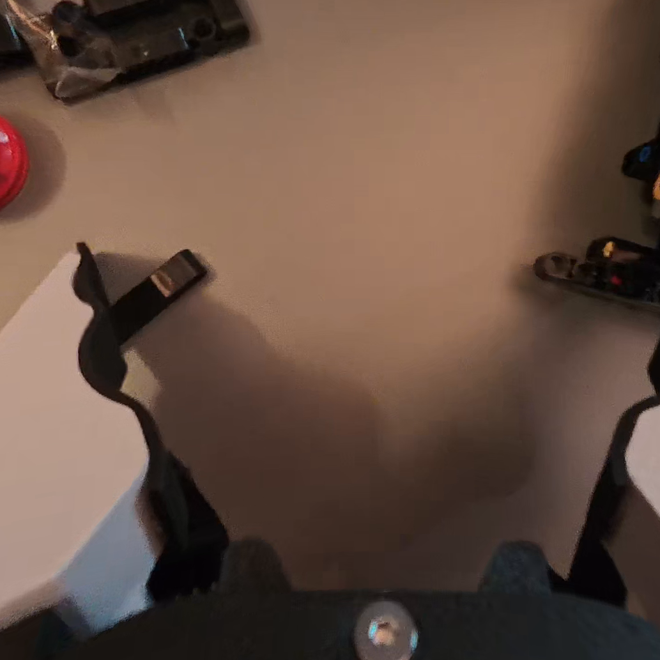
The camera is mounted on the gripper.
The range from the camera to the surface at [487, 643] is 2.0 inches.
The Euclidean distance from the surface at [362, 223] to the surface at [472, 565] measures 4.0 inches.
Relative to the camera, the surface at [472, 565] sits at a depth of 5.8 inches.
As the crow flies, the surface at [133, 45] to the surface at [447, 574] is 6.7 inches.
